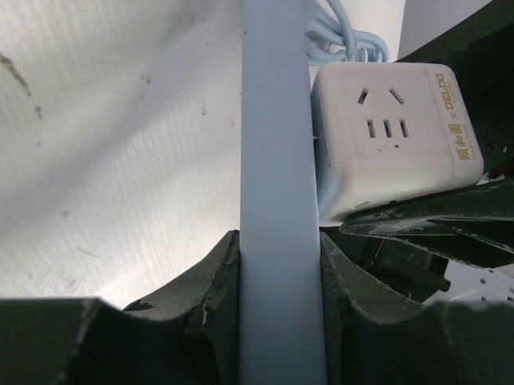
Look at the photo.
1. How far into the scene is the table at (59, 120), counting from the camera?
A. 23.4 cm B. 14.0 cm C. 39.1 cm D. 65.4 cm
B
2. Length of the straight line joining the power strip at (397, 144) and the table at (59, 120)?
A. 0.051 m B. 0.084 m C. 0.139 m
C
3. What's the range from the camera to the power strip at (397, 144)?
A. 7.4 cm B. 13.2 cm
B
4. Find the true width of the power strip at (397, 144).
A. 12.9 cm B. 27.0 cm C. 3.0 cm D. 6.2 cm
D
